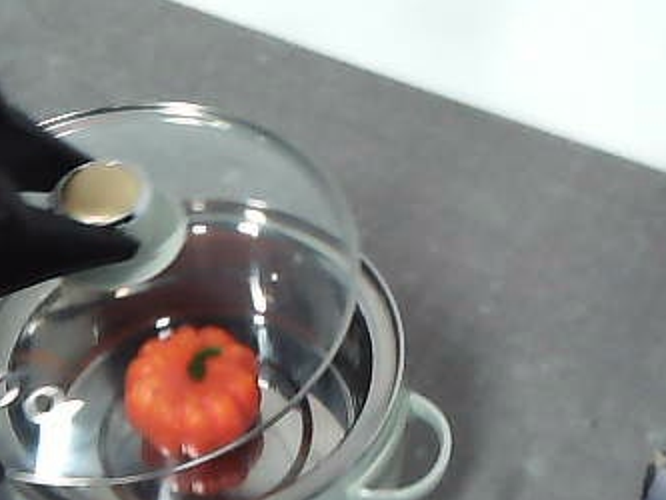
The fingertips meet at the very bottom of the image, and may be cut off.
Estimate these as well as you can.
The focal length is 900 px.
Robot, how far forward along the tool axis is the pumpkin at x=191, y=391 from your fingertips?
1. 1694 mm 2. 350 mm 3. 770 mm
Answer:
2.
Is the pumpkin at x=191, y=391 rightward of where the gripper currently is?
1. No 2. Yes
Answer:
1.
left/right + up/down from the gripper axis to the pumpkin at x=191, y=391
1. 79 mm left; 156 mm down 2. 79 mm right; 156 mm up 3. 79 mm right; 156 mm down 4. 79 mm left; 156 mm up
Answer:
1.
